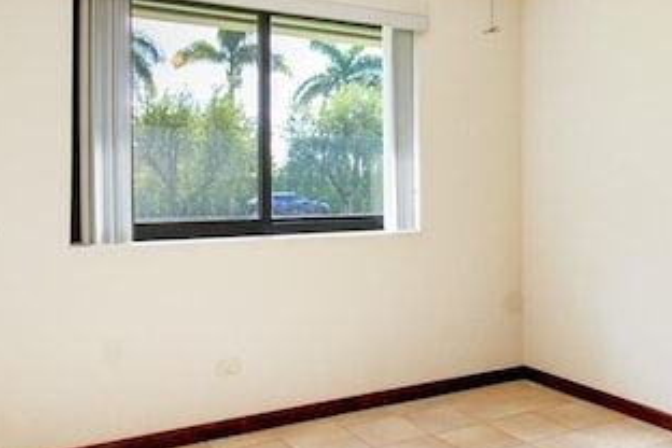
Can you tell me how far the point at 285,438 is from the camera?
3.47 metres

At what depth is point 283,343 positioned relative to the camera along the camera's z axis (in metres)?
3.66

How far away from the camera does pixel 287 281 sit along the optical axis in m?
3.66

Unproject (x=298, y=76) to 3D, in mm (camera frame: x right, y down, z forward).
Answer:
(-197, -814, 3841)

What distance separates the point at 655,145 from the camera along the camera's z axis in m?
3.46

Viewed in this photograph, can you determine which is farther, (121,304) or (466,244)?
(466,244)

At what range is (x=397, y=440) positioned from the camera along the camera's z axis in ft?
11.2

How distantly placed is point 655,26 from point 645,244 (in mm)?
1138

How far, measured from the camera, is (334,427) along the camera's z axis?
11.8 ft

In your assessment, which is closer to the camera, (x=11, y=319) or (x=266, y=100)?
(x=11, y=319)

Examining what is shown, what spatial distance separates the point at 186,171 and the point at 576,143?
7.29 feet

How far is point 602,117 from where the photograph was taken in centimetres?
378

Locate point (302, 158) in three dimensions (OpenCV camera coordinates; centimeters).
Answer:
(-17, -36, 385)

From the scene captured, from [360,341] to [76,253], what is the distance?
156cm

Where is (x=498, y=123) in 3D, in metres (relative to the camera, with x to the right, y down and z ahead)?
(1.04, -0.64, 4.29)

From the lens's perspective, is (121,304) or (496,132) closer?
(121,304)

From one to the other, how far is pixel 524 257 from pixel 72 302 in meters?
2.68

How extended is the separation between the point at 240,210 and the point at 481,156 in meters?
1.56

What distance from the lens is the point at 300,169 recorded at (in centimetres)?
384

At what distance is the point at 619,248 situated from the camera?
3691 millimetres

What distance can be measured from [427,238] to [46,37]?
2.21 metres
